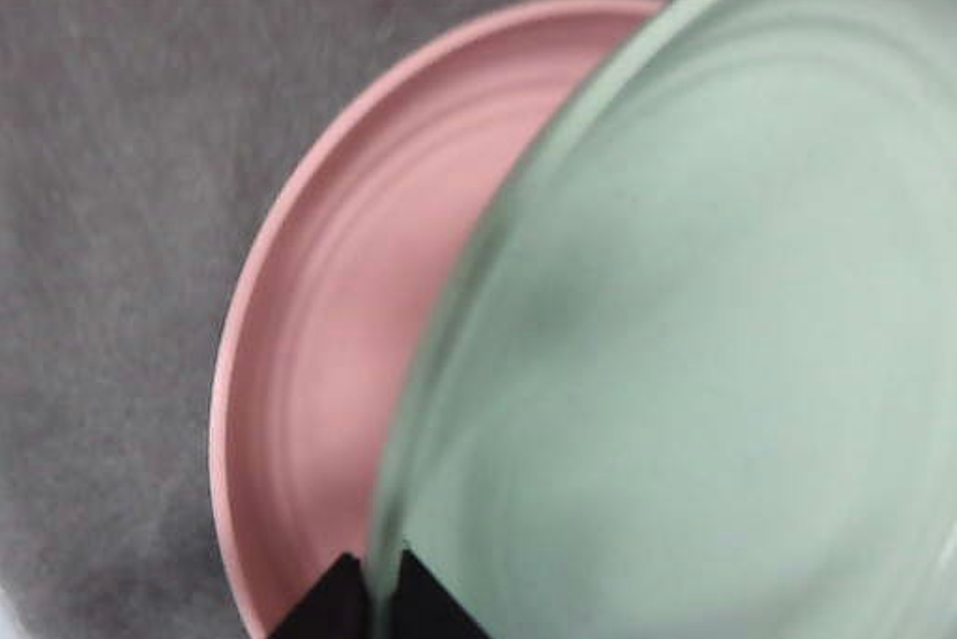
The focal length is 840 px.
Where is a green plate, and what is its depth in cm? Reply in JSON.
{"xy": [693, 403], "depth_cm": 15.2}
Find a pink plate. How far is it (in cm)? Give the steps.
Pixel: (311, 345)
Edge pixels: (221, 553), (522, 4)
Span in the image = sqrt((522 - 221)^2 + (553 - 4)^2) = 626 px
Real span ≈ 15.5 cm
Distance = focal length * real span / span in the image = 840 * 15.5 / 626 = 20.8 cm
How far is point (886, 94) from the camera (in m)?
0.141
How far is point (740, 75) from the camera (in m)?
0.127
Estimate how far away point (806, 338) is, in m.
0.157
